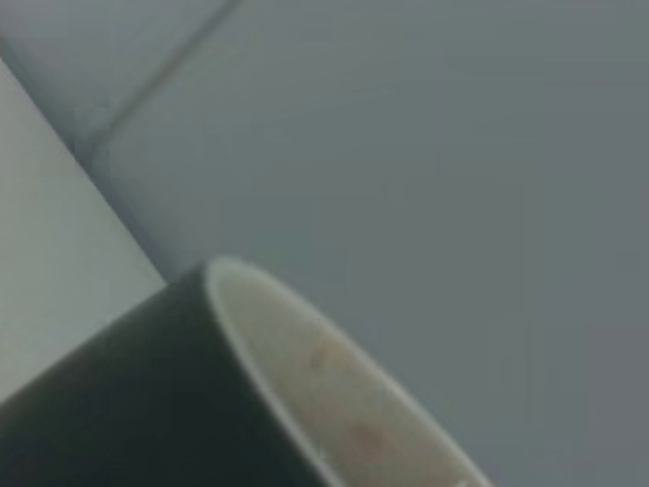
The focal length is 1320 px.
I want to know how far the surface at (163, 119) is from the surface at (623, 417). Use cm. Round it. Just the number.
23
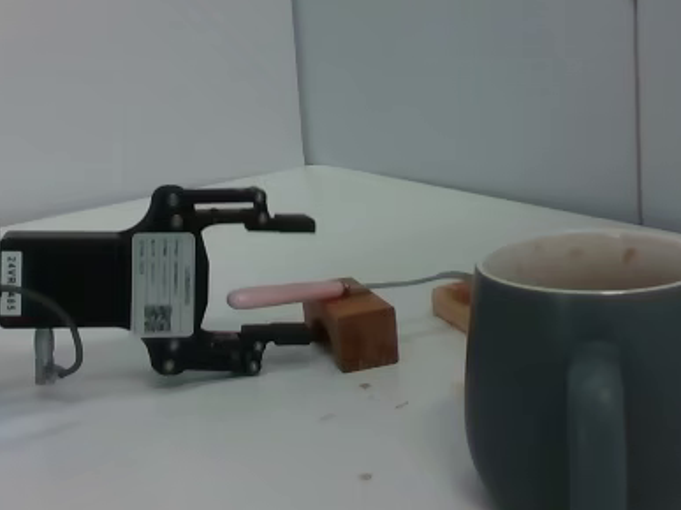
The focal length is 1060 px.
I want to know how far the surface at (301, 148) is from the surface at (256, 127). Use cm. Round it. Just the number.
6
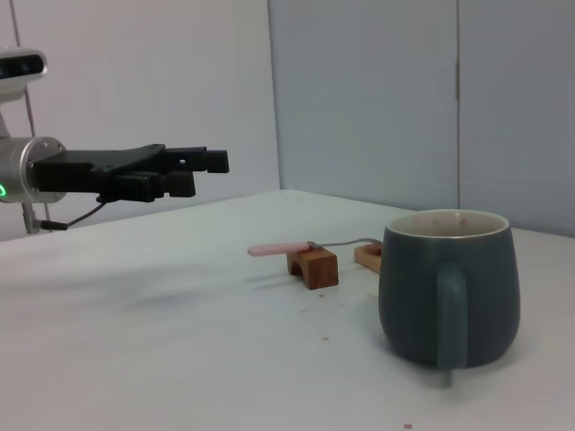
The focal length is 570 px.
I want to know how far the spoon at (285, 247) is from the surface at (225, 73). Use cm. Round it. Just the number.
52
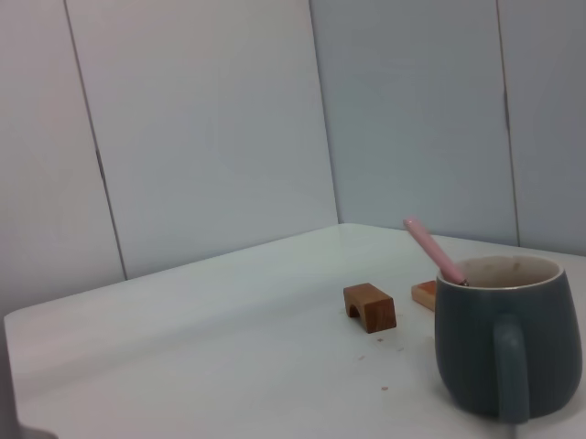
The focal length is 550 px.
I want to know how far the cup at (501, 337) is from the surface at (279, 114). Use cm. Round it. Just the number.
74
